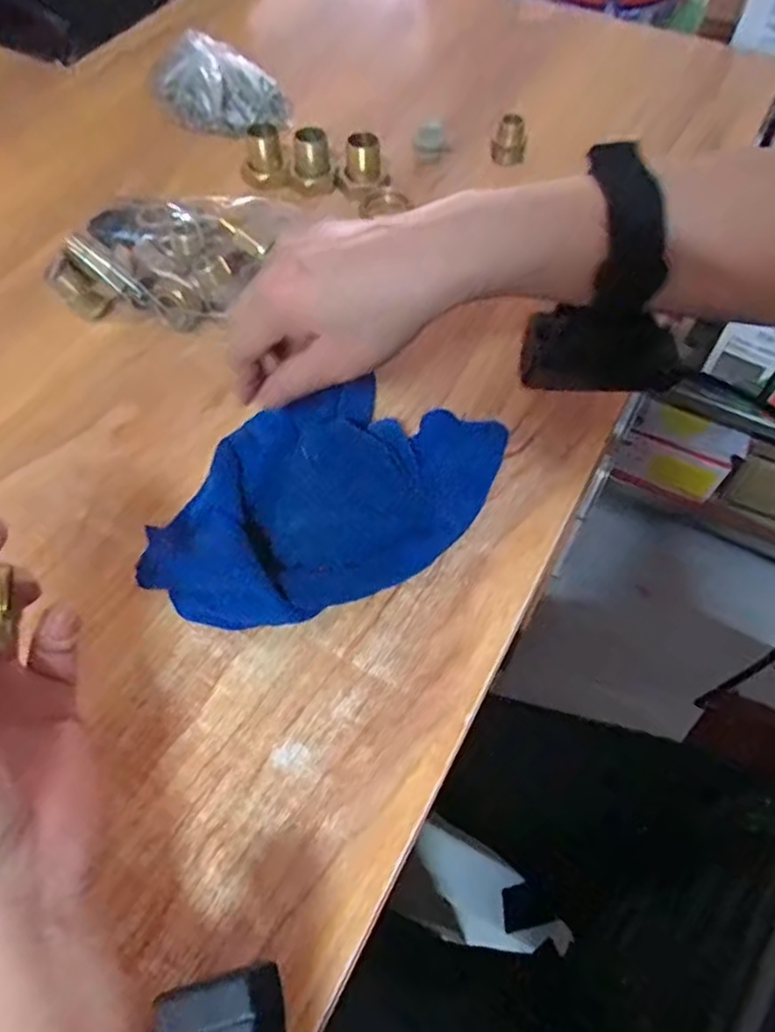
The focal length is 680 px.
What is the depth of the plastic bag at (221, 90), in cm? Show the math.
Endpoints: (169, 47), (284, 129)
Actual size ≈ 11.2 cm
Size in the image = √((284 - 169)² + (129 - 47)²) = 141 px
Depth = focal length × actual size / size in the image = 680 × 11.2 / 141 = 54.0 cm
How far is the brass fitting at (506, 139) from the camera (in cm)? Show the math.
Endpoints: (514, 112), (504, 166)
Actual size ≈ 4.2 cm
Size in the image = √((514 - 504)² + (166 - 112)²) = 55 px
Depth = focal length × actual size / size in the image = 680 × 4.2 / 55 = 51.9 cm
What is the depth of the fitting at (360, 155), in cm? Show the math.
Endpoints: (362, 131), (362, 185)
Actual size ≈ 3.9 cm
Size in the image = 185 - 131 = 54 px
Depth = focal length × actual size / size in the image = 680 × 3.9 / 54 = 49.1 cm
